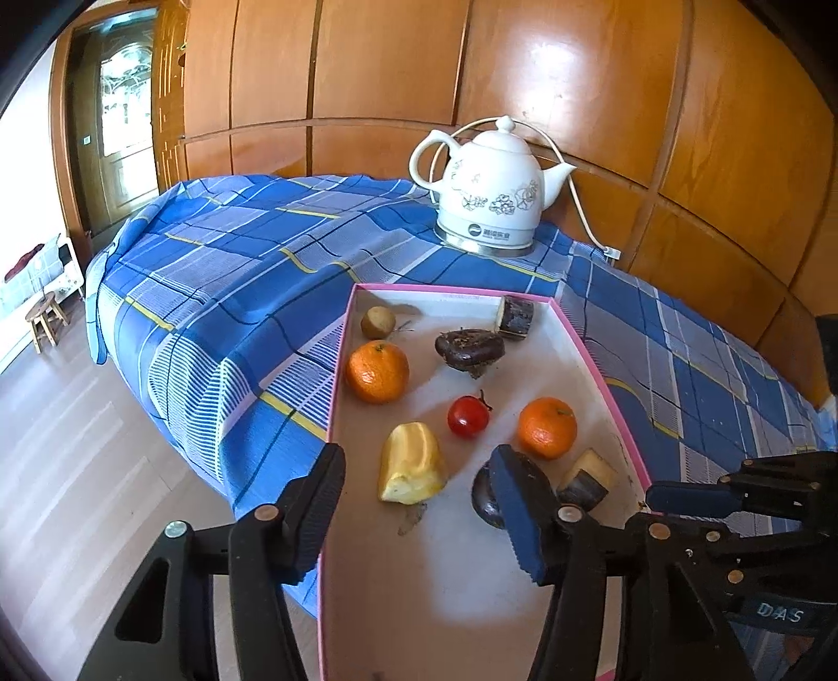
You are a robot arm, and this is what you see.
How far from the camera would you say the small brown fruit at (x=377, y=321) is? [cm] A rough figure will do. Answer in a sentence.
Its depth is about 25 cm.

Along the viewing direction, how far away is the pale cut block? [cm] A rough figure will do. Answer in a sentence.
That's 15 cm.

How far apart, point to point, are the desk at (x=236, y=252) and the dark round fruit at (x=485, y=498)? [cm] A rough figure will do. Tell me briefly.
Estimated: 43 cm.

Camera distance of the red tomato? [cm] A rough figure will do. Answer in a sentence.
The depth is 19 cm.

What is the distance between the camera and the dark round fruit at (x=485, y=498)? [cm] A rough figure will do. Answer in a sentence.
It's 15 cm away.

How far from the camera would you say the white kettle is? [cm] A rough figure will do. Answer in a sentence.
I'd say 36 cm.

